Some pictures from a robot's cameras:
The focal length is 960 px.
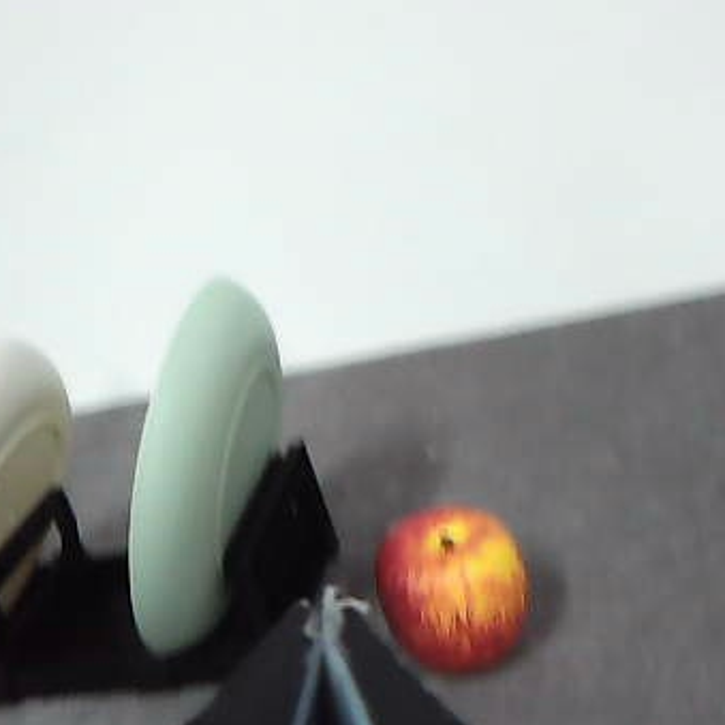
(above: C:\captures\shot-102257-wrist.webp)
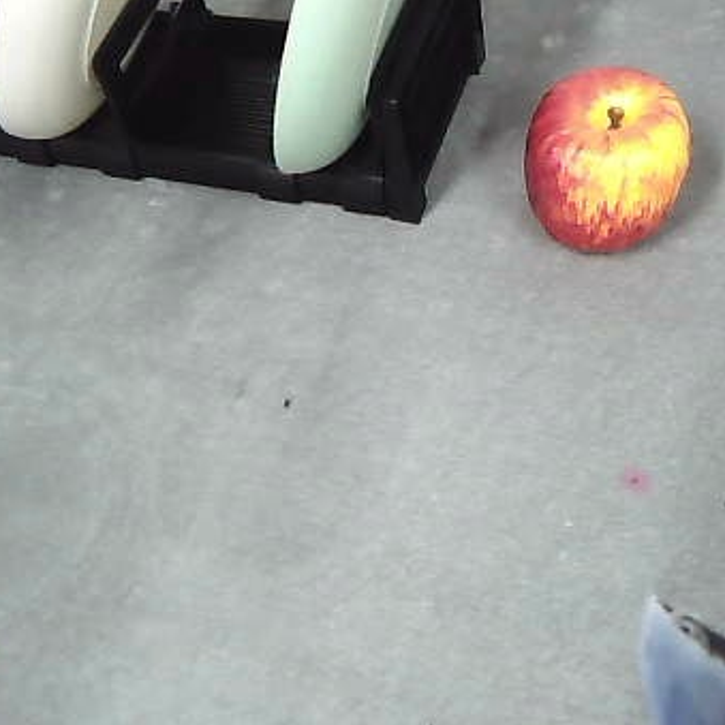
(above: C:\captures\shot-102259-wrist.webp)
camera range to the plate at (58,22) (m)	0.420
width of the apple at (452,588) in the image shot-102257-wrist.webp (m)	0.069
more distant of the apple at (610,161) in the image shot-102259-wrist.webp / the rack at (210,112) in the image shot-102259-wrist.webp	rack
